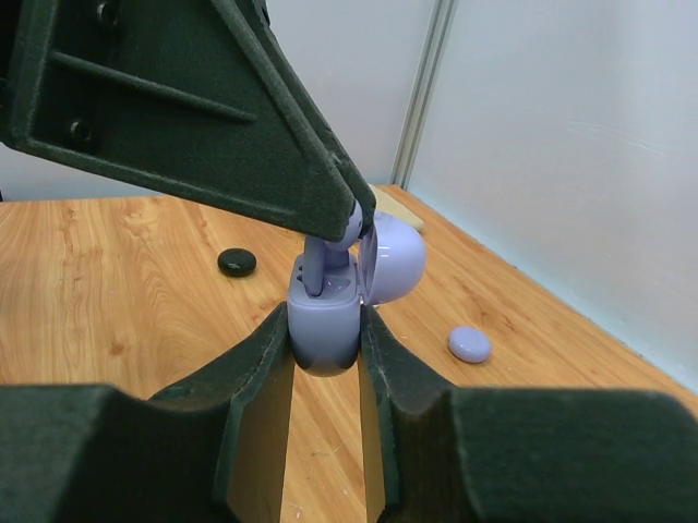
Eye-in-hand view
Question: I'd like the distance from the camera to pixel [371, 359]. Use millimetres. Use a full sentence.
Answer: The range from the camera to pixel [371, 359] is 96 mm.

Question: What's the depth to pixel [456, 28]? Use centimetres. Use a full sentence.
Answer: The range from the camera to pixel [456, 28] is 78.5 cm.

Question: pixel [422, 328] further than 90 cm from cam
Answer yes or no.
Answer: No

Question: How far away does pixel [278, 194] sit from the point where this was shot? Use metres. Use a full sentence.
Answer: Pixel [278, 194] has a depth from the camera of 0.105 m.

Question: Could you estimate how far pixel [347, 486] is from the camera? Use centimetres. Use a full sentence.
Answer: In camera coordinates, pixel [347, 486] has a depth of 33.2 cm.

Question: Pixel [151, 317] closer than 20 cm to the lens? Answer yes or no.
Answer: No

